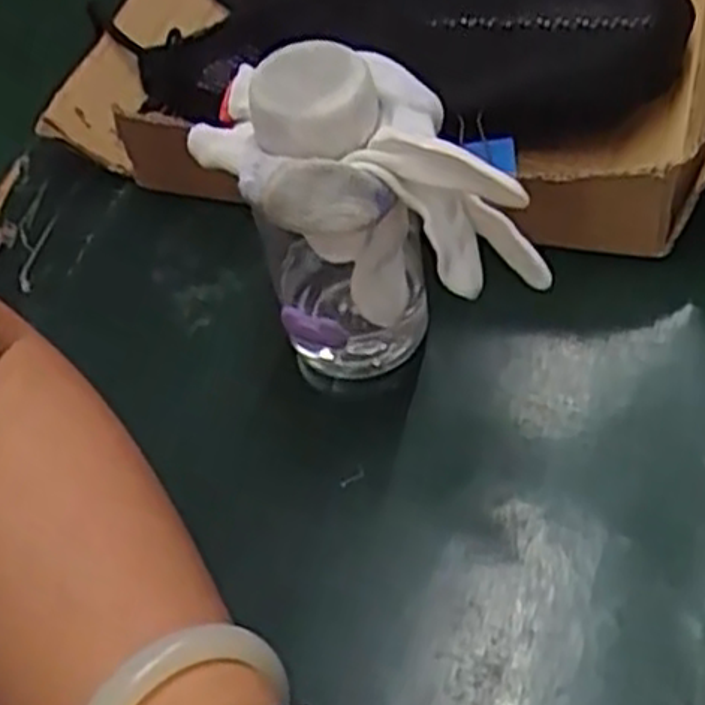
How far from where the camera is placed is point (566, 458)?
0.402 meters

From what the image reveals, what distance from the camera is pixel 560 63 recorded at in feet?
1.550

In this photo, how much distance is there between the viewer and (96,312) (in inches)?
18.84

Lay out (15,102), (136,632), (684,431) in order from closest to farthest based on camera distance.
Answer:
(136,632), (684,431), (15,102)

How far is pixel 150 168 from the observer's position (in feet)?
1.635

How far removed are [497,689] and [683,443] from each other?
0.408ft

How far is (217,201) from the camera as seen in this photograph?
492 millimetres

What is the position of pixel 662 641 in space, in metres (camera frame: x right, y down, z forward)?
(0.111, 0.104, 0.351)

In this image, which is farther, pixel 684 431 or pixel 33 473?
pixel 684 431

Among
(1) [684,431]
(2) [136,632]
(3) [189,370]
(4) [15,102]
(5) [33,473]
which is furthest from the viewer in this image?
(4) [15,102]

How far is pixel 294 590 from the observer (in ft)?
1.258

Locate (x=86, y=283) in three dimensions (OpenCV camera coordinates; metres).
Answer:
(-0.131, -0.034, 0.490)

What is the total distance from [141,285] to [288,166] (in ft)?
0.594

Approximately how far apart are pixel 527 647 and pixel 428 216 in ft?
0.527

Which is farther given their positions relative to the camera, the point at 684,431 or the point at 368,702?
the point at 684,431

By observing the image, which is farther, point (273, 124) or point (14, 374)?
point (14, 374)

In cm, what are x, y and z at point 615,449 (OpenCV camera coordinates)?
(10.8, 4.0, 40.0)

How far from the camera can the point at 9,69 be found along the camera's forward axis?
63.51 inches

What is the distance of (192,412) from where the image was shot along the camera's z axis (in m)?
0.444

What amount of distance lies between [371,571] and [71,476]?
119 millimetres

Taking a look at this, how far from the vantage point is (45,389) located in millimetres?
375

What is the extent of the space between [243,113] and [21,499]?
0.155 metres

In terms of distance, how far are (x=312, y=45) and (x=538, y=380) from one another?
0.173m
